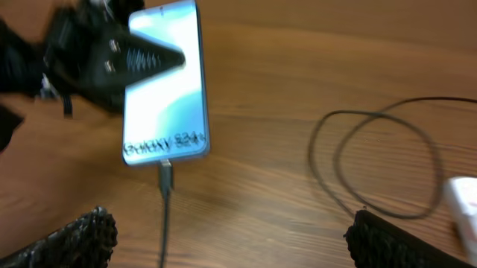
The Euclidean distance from the gripper fingertips to the phone at (166,123) is 0.13 m.
